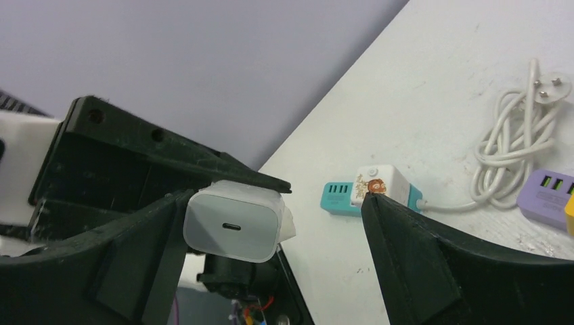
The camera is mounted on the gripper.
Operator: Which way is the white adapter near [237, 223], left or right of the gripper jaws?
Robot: Left
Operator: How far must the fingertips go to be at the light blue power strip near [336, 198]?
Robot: 14.0 inches
